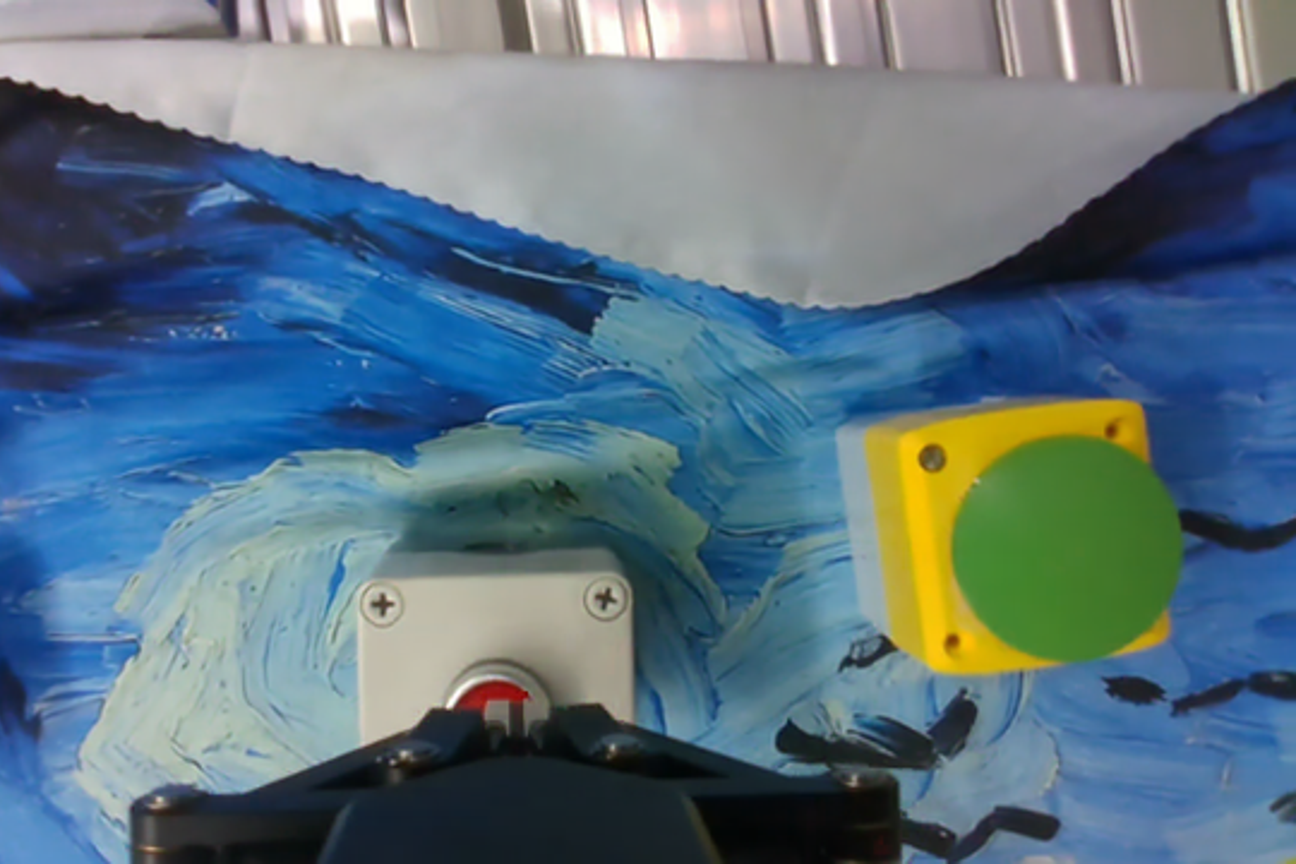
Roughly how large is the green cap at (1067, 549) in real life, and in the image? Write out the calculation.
Real size ≈ 6.0 cm
Edges: (954, 549), (1182, 549)
Size in pixels = 1182 - 954 = 228 px
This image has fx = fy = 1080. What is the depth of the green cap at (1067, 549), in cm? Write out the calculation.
Distance = focal length · real size / size in pixels = 1080 · 6.0 / 228 = 28.4 cm
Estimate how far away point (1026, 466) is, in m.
0.287
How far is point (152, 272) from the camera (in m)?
0.361
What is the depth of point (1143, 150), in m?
0.351
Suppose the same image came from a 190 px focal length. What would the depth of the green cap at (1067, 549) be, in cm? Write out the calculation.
Distance = focal length · real size / size in pixels = 190 · 6.0 / 228 = 5.0 cm
